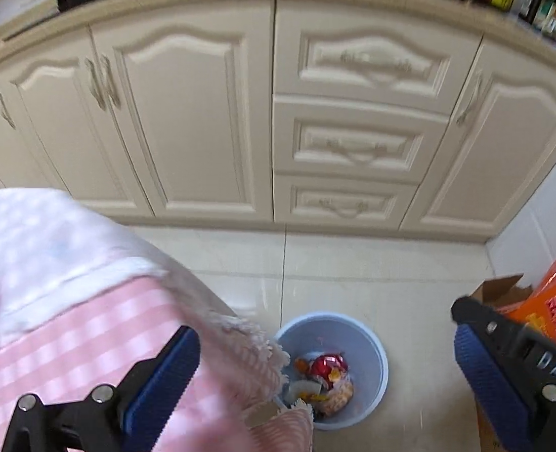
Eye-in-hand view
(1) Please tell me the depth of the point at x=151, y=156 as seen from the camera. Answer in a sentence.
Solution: The point at x=151, y=156 sits about 796 mm away.
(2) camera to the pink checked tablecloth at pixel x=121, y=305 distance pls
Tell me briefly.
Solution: 171 mm or so.
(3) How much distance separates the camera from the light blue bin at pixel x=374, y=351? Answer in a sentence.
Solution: It's 599 mm away.
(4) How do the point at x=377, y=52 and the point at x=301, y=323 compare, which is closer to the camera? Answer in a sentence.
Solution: The point at x=377, y=52 is closer.
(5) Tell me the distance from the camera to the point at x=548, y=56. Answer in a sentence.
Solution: Its depth is about 406 mm.
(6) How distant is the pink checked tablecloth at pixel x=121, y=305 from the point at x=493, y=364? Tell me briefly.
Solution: 190 mm or so.
